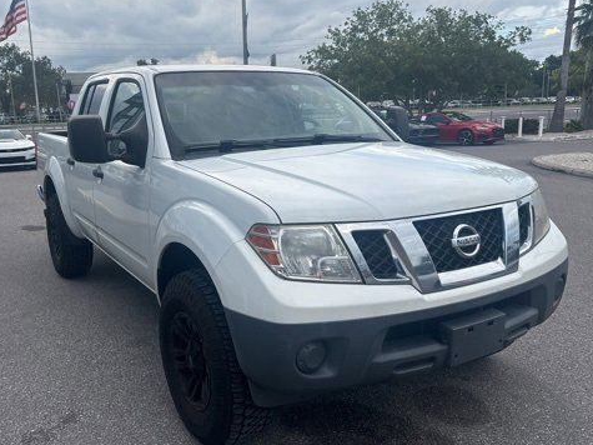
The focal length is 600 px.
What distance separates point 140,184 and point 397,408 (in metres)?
1.94

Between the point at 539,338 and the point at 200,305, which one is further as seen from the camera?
the point at 539,338

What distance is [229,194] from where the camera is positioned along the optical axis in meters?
2.64

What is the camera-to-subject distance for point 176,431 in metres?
3.05

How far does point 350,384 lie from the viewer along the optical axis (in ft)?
8.01

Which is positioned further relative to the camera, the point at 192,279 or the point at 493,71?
the point at 493,71

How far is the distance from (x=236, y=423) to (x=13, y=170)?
17.4m

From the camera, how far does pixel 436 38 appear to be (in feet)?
108

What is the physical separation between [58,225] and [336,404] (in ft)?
11.5

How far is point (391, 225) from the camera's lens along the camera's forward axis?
2.48m

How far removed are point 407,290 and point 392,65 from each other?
31.8 m

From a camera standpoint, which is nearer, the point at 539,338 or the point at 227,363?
the point at 227,363

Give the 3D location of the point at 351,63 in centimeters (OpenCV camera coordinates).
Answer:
(302, -880, 3326)

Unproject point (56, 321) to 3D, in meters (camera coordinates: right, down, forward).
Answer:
(-1.91, 0.79, 4.65)

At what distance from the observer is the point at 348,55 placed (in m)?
33.9

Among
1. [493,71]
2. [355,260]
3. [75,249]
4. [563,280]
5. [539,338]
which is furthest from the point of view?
[493,71]

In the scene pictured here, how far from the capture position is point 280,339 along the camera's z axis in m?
2.31

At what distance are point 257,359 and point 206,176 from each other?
97 cm

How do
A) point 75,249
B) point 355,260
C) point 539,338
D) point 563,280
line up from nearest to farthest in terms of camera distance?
point 355,260 → point 563,280 → point 539,338 → point 75,249

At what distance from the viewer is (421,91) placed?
112 feet

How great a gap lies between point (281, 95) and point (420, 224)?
180 cm

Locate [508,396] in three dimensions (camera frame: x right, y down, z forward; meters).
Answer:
(1.20, 0.98, 3.45)

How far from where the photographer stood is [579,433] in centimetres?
308
